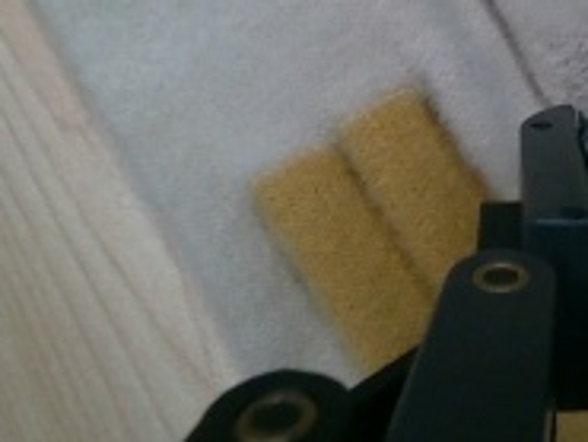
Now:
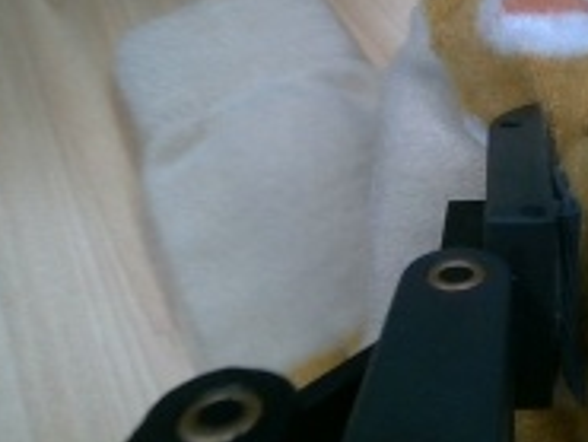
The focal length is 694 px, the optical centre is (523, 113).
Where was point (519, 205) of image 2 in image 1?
on the gripper
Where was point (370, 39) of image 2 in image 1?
out of view
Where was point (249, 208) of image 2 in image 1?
out of view
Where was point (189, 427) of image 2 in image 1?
on the gripper
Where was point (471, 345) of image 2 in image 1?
on the gripper
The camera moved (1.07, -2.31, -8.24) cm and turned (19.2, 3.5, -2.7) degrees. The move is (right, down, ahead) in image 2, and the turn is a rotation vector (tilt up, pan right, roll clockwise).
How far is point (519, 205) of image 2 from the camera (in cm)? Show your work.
In image 1: it moves with the camera, so can't triangulate
Depth by eye ≈ 8.1 cm
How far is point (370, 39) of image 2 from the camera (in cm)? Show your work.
In image 1: out of view, so can't triangulate
Depth by eye ≈ 26.4 cm
